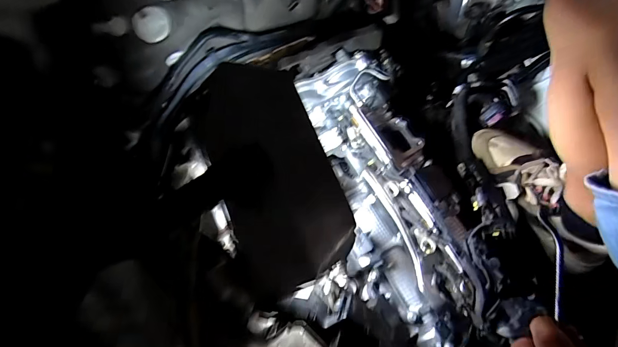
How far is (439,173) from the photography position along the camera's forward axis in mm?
478

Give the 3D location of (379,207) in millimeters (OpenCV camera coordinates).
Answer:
(104, 50, 490)

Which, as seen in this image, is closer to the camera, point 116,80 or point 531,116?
point 116,80

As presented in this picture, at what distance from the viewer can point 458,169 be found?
572 mm

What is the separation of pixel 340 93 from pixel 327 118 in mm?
54

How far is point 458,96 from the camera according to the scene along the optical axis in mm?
600

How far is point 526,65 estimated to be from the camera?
636 mm

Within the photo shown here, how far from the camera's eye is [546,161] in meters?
0.53

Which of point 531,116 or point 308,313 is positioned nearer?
point 308,313

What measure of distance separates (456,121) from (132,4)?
22.69 inches

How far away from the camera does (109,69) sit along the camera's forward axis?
557 millimetres

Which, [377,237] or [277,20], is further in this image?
[277,20]

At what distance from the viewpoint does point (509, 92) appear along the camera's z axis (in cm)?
62.3

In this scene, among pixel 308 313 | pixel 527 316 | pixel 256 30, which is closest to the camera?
pixel 308 313

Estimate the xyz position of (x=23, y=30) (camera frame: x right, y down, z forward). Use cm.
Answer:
(-41.9, -21.0, 48.9)

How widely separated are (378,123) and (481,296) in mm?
293

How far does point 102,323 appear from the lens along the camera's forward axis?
426 millimetres

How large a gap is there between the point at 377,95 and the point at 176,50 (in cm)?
35.9

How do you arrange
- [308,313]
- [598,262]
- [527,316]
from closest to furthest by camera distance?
[308,313] → [527,316] → [598,262]

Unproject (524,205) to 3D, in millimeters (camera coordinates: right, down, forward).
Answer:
(339, 50, 522)

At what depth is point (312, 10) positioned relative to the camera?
0.67m

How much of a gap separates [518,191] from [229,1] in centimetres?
56.5

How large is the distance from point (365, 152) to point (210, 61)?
0.34 meters
